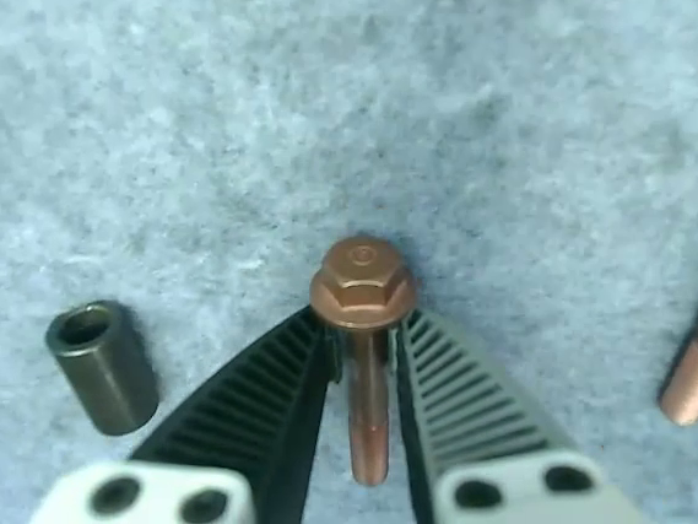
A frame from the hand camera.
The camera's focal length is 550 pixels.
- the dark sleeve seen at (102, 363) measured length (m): 0.036
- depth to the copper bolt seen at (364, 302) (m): 0.101
